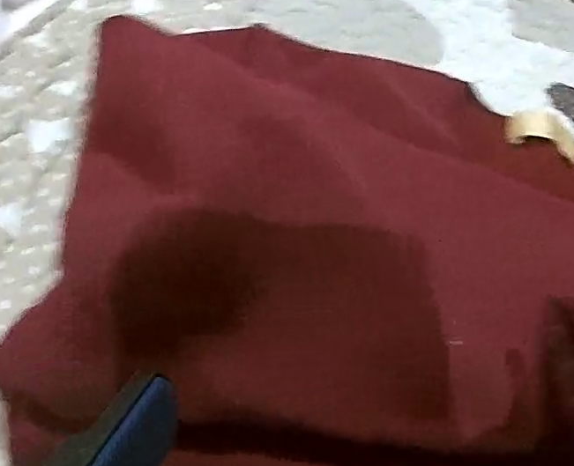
* **the point at (x=390, y=347) depth (from camera) (cm):** 15.8
* **the point at (x=556, y=203) depth value (cm):** 22.5
* **farther target (the point at (x=77, y=375), the point at (x=370, y=113)):** point at (x=370, y=113)
* **more remote of the point at (x=389, y=379) and the point at (x=110, y=8):** point at (x=110, y=8)
* **spatial distance the point at (x=370, y=113) to the point at (x=556, y=203) (cm):** 9.5
* **the point at (x=518, y=47) distance from lens (cm):** 32.0
